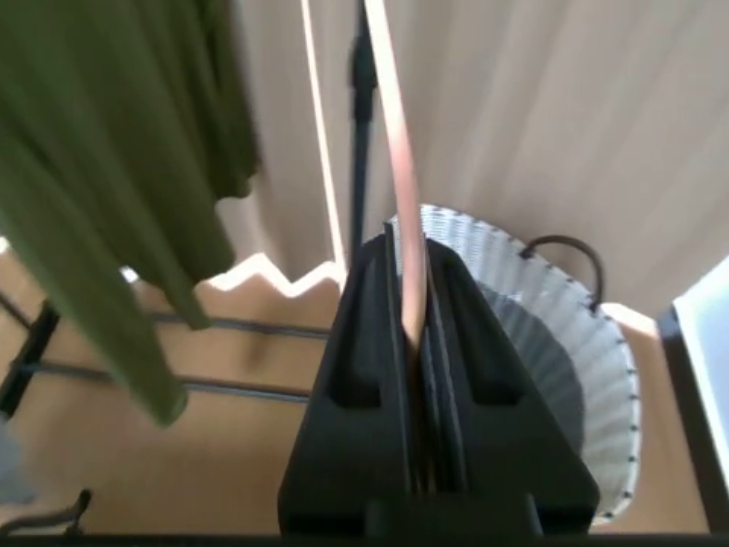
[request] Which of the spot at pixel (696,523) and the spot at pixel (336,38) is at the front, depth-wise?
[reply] The spot at pixel (336,38).
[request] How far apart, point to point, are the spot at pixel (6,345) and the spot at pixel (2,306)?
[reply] 10.1 cm.
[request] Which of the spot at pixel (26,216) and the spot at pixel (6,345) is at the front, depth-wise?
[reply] The spot at pixel (26,216).
